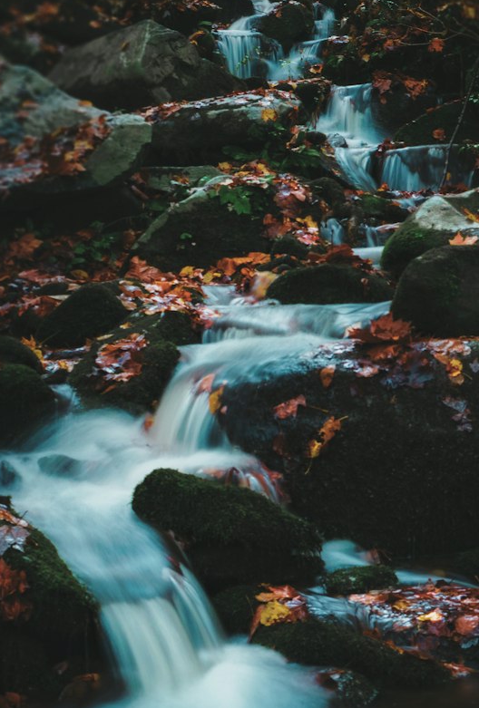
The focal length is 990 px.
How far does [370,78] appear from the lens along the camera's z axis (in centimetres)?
495

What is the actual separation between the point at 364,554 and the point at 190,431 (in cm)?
129

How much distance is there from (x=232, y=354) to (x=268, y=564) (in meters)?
1.66

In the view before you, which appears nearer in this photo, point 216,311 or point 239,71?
point 239,71

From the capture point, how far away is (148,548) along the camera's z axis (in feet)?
17.1

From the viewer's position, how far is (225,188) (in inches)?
259

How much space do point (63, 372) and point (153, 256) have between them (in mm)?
1358

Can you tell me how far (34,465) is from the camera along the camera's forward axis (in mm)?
5955

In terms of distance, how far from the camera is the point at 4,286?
774 cm

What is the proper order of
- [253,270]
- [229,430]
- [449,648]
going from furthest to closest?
[253,270], [229,430], [449,648]

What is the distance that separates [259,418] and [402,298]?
1.20 meters

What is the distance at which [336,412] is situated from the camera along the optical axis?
234 inches

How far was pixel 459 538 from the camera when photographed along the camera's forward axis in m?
5.87

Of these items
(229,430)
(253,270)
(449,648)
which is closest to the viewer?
(449,648)

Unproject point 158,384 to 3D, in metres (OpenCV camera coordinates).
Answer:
(-0.52, 0.19, 6.45)

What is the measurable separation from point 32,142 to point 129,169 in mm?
1583

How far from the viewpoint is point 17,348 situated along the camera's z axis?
21.3 ft

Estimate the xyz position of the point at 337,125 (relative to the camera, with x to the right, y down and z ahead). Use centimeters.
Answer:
(52, -122, 523)

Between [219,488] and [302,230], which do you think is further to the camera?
[302,230]

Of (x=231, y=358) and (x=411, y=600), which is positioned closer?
(x=411, y=600)

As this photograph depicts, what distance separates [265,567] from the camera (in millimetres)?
5238

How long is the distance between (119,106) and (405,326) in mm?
2379

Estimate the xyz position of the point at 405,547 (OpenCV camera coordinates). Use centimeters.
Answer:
(97, 114, 587)
